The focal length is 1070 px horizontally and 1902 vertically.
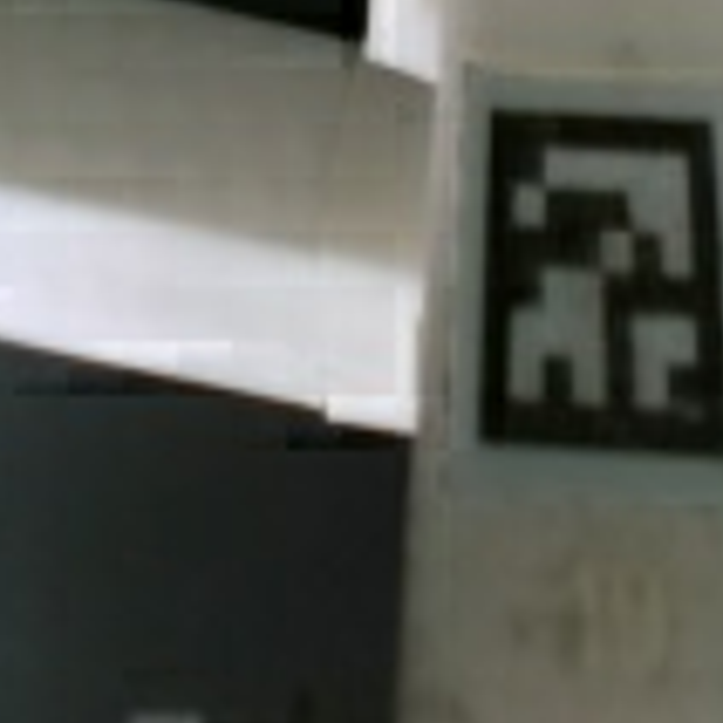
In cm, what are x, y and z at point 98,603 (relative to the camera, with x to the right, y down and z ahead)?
(-6.3, 3.3, 27.7)

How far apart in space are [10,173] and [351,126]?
52mm

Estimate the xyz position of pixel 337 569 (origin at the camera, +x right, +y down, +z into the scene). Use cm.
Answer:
(-0.5, 2.7, 25.4)

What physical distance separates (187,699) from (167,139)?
0.132m

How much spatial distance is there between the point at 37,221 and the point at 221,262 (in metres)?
0.029

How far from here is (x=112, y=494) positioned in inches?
10.11

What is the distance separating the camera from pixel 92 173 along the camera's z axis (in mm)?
176

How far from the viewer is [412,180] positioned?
17.2 cm

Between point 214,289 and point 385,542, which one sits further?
point 385,542

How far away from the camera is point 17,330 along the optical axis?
0.188 meters

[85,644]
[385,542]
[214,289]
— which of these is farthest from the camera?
[85,644]

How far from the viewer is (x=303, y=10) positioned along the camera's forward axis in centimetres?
18.6

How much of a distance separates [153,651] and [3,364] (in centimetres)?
6.2

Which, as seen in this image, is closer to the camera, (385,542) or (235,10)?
(235,10)

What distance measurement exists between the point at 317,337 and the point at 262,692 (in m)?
0.118

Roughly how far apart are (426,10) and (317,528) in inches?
4.22

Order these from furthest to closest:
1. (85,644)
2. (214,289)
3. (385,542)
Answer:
(85,644) > (385,542) > (214,289)

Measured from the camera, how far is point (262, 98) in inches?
7.04

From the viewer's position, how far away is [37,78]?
0.182m

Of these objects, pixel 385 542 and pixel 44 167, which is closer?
pixel 44 167

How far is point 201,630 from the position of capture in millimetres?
275

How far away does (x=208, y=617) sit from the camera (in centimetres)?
27.2

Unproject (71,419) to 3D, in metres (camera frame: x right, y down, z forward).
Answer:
(-0.062, 0.007, 0.247)
